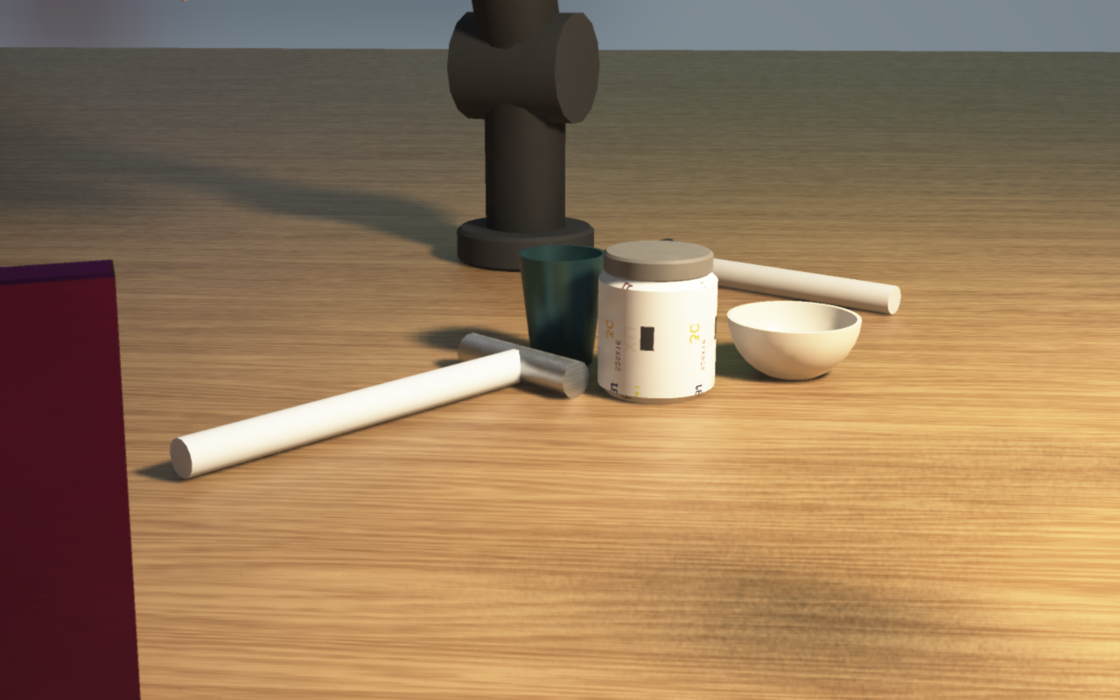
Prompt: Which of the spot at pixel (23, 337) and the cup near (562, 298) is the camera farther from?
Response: cup near (562, 298)

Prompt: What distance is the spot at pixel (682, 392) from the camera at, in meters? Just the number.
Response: 0.933

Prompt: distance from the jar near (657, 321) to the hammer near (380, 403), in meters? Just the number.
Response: 0.194

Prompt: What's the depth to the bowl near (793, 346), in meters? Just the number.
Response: 0.962

